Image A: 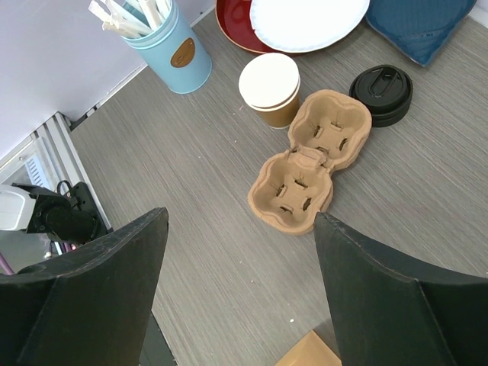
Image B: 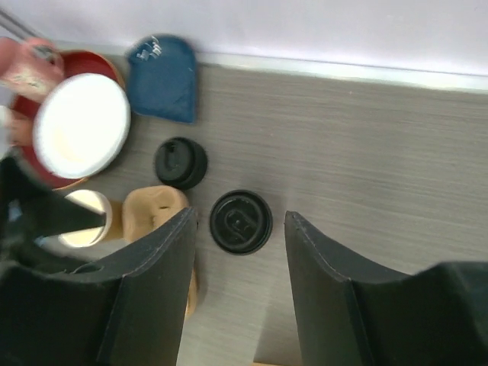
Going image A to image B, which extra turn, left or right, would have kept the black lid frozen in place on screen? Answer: left
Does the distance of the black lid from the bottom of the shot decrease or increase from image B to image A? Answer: increase
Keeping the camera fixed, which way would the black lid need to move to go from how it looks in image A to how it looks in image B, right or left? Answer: left
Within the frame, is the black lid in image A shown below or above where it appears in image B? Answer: above
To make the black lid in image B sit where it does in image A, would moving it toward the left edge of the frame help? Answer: no
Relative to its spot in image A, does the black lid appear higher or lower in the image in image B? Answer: lower
